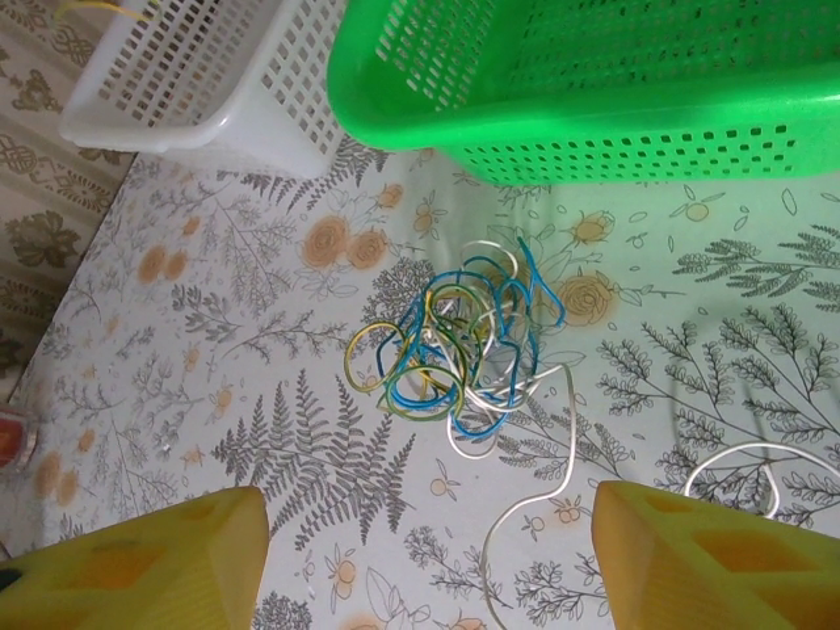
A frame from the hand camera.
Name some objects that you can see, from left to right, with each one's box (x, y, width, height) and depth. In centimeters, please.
white plastic basket: [59, 0, 286, 177]; 48.8 cm
green plastic basket: [328, 0, 512, 185]; 31.1 cm
white wire: [427, 328, 132, 85]; 24.5 cm

